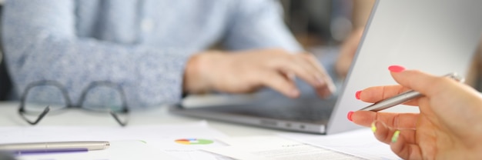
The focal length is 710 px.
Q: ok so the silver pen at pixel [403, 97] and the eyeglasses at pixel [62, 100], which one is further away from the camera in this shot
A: The eyeglasses, I'd say.
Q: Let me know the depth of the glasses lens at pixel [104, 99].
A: Depth: 96.4 cm.
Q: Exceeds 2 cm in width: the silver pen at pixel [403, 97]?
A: No
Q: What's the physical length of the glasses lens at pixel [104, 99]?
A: close to 5.5 cm
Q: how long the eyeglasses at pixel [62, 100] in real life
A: Approximately 14.2 cm.
